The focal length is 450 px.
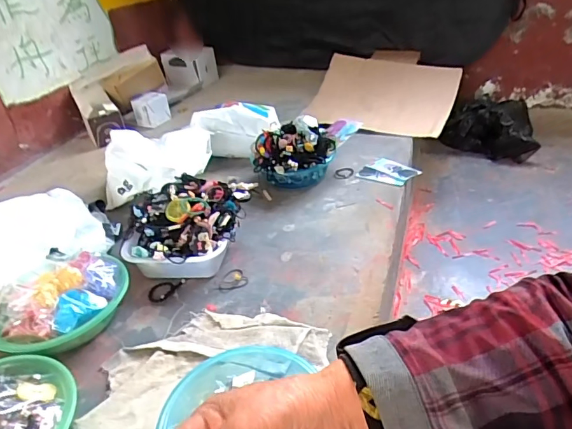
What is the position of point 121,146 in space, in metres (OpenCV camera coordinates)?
(-0.411, -0.169, 1.142)

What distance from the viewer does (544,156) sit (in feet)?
5.172

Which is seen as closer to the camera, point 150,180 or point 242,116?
point 150,180

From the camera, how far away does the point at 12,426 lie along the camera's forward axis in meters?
0.607

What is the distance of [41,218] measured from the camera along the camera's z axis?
1052 millimetres

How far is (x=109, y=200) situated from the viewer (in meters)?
1.238

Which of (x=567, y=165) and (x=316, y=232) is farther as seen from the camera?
(x=567, y=165)

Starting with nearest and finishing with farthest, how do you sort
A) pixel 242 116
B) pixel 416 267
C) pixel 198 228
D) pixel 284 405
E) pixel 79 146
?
pixel 284 405 < pixel 198 228 < pixel 416 267 < pixel 242 116 < pixel 79 146

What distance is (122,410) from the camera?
69.7 centimetres

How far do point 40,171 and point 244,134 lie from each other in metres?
0.718

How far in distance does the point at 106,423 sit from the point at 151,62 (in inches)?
56.56

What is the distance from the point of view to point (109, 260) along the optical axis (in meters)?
0.886

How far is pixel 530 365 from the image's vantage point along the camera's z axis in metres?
0.285

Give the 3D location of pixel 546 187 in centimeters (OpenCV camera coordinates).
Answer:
(83.7, -8.7, 140.8)

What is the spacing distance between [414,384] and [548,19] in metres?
1.916

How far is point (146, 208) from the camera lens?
0.958 m

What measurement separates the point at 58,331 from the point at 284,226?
50.9cm

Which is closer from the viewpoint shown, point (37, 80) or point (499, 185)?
point (499, 185)

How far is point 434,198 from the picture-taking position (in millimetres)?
1442

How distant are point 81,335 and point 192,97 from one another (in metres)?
1.423

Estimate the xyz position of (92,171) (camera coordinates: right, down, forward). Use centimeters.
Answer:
(-60.9, -13.5, 144.5)

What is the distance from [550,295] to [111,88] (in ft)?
5.600

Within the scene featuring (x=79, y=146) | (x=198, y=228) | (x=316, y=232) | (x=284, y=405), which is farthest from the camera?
(x=79, y=146)
